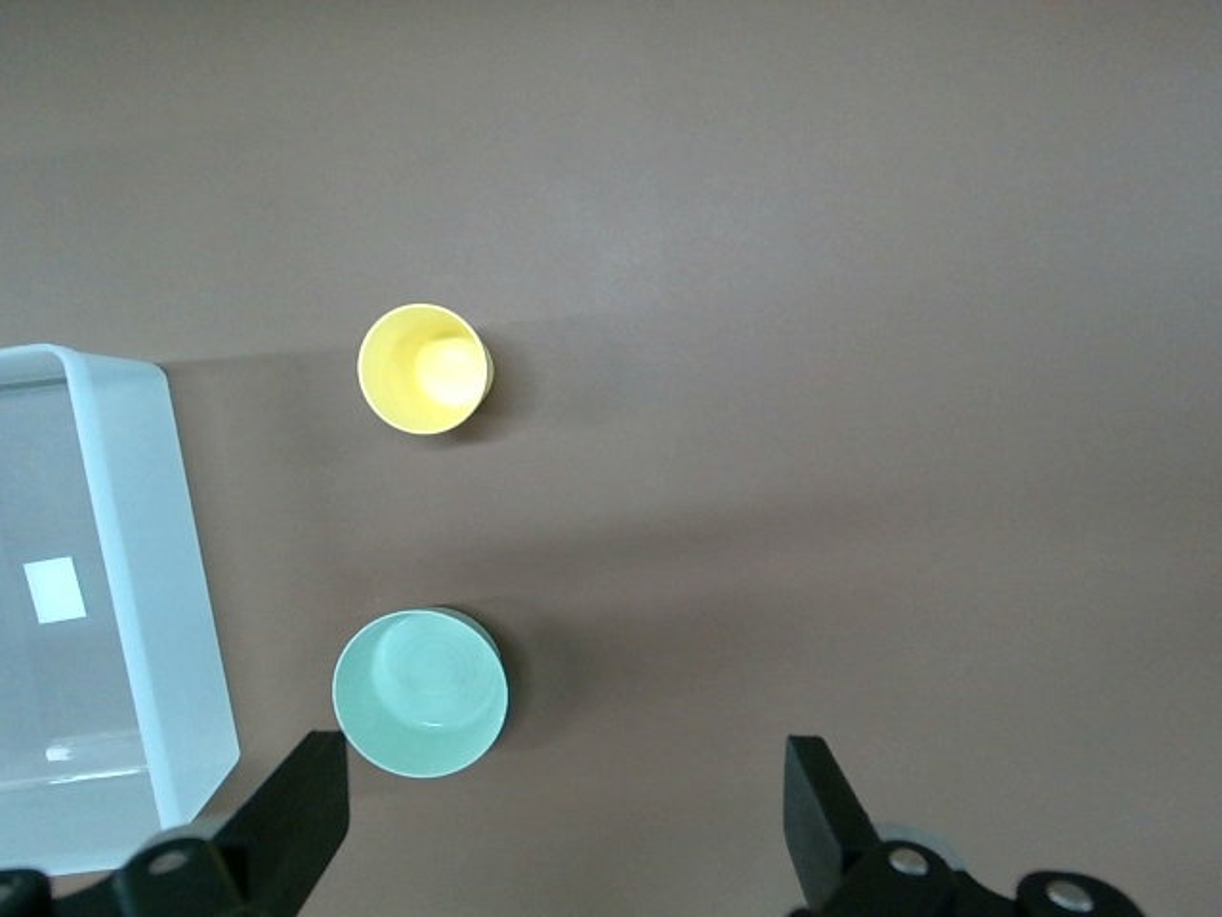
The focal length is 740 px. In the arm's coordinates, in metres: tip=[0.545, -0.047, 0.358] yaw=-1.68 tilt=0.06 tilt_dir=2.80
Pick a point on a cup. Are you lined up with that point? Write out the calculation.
Cup: pixel (424, 369)
Going straight down, the gripper lands at: (610, 477)
Offset right in the image ≈ -0.127 m
Offset up in the image ≈ 0.079 m
Image right, in the arm's axes = (cos(yaw), sin(yaw)) = (cos(-1.68), sin(-1.68)) = (-0.109, -0.994)
Image up, in the arm's axes = (-sin(yaw), cos(yaw)) = (0.994, -0.109)
Move = offset right × image right + offset up × image up = -0.127 × (-0.109, -0.994) + 0.079 × (0.994, -0.109) = (0.092, 0.118) m
New position = tip + move = (0.545, -0.047) + (0.092, 0.118) = (0.637, 0.071) m
Distance to move = √(0.092² + 0.118²) = 0.150 m
Lined up (within 0.02 m)? 0.150 ≥ 0.02, so no
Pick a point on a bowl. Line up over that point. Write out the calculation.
Bowl: pixel (421, 690)
Going straight down, the gripper lands at: (610, 477)
Offset right in the image ≈ -0.143 m
Offset up in the image ≈ -0.156 m
Image right, in the arm's axes = (cos(yaw), sin(yaw)) = (cos(-1.68), sin(-1.68)) = (-0.109, -0.994)
Image up, in the arm's axes = (-sin(yaw), cos(yaw)) = (0.994, -0.109)
Move = offset right × image right + offset up × image up = -0.143 × (-0.109, -0.994) + (-0.156) × (0.994, -0.109) = (-0.139, 0.159) m
New position = tip + move = (0.545, -0.047) + (-0.139, 0.159) = (0.406, 0.112) m
Distance to move = √((-0.139)² + 0.159²) = 0.211 m
Already lined up (within 0.02 m)? 0.211 ≥ 0.02, so no
